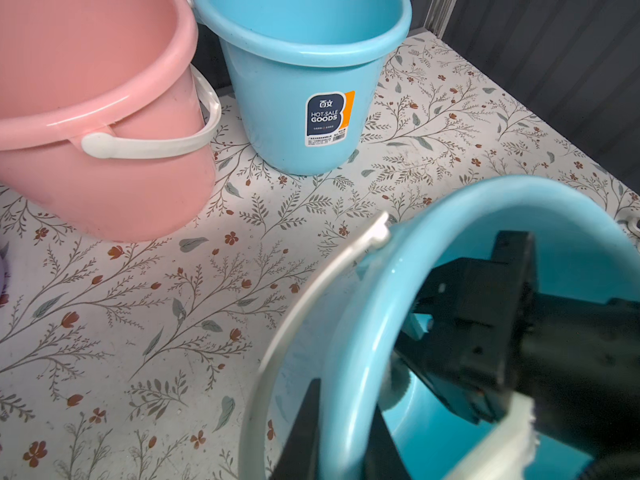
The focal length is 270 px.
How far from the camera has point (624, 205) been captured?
0.411 metres

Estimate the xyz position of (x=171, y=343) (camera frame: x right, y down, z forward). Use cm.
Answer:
(-15.0, 9.9, 28.5)

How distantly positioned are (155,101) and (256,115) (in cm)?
12.5

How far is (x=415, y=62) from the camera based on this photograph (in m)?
0.547

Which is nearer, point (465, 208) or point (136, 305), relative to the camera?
point (465, 208)

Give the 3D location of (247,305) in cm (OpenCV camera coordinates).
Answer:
(-7.9, 6.8, 30.5)

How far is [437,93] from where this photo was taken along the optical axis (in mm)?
505

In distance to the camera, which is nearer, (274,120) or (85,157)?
(85,157)

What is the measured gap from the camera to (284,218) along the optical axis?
359 mm

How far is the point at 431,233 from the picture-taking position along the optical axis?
7.5 centimetres

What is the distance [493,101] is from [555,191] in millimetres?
533

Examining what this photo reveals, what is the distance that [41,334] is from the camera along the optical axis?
0.282 m

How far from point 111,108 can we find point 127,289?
19.8cm

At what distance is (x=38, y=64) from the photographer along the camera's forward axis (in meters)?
0.277

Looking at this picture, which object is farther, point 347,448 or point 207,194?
point 207,194

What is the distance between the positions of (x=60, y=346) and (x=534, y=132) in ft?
2.424

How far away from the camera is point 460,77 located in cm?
53.7
